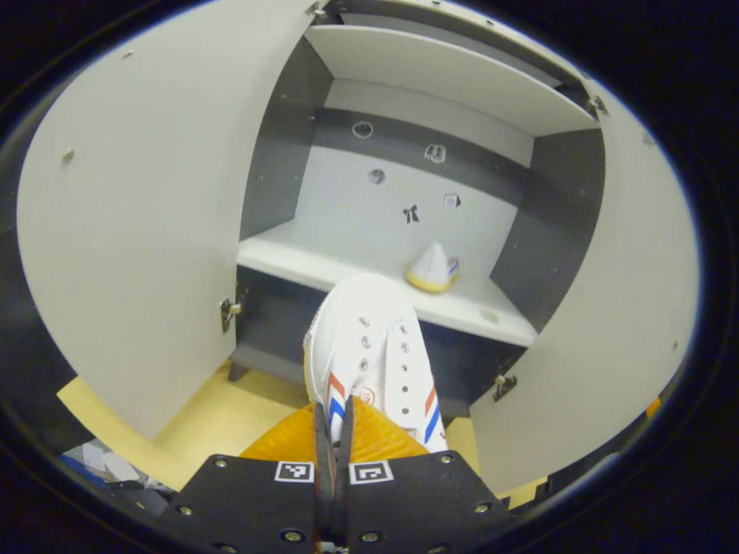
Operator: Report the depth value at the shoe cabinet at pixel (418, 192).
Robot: 44.7cm
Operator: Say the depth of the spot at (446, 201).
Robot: 45.0cm
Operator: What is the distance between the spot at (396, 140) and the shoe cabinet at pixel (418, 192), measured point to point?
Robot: 12.6cm
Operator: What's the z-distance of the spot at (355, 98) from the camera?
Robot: 37.1cm
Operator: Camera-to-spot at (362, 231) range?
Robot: 48.6cm
